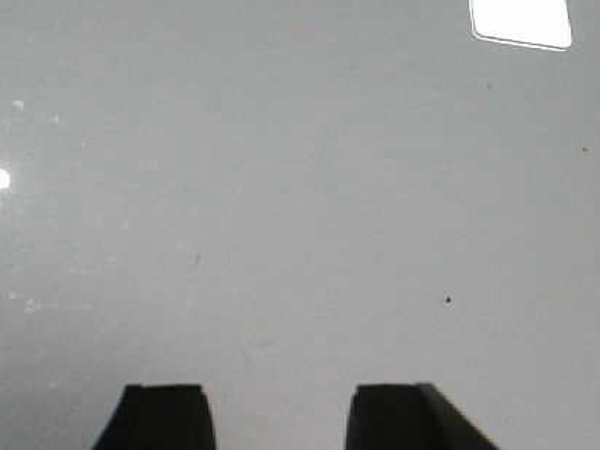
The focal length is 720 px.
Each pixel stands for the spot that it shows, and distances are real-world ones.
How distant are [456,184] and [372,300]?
0.105m

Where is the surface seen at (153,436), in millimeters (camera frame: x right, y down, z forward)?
(-19, 28, 92)

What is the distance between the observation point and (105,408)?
1.185 ft

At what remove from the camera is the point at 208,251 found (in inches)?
16.29

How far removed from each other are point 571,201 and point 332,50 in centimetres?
18.9

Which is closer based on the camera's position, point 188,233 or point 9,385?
point 9,385

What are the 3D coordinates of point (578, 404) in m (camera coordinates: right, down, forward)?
(0.157, 0.101, 0.414)

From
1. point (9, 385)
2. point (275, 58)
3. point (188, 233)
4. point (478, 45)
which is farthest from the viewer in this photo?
point (478, 45)

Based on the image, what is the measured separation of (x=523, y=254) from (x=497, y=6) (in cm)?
20.8

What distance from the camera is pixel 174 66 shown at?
1.550 feet

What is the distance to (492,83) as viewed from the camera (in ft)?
1.696

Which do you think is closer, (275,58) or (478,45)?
(275,58)

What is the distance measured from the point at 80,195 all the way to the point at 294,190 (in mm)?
129

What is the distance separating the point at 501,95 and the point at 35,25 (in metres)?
0.319

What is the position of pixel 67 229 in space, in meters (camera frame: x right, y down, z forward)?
(-0.132, 0.002, 0.403)

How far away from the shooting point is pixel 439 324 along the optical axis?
1.378 ft

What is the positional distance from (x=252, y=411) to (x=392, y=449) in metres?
0.292

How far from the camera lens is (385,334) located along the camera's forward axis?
41.1 centimetres

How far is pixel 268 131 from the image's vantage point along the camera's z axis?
462 mm

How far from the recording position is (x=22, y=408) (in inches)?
13.91

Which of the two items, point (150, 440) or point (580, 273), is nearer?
point (150, 440)

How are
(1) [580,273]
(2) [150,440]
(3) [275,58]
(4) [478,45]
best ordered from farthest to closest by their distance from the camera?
(4) [478,45], (3) [275,58], (1) [580,273], (2) [150,440]

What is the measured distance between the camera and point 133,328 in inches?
15.09
